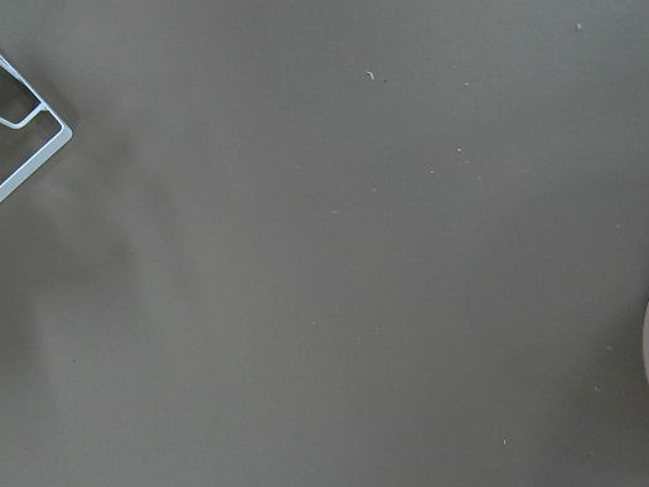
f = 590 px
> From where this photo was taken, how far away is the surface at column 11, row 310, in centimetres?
41.0 cm
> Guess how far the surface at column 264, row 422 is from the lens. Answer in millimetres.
394 mm
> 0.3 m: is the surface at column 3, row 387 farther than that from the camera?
Yep
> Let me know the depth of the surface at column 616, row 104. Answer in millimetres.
427 mm
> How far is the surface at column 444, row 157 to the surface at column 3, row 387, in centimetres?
35.2 cm
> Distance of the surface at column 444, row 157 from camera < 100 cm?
Yep
